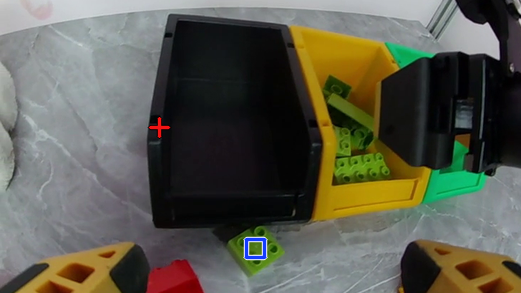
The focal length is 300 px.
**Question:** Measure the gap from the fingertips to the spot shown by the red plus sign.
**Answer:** 12.8 centimeters

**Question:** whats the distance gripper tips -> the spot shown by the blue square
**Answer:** 12.9 centimeters

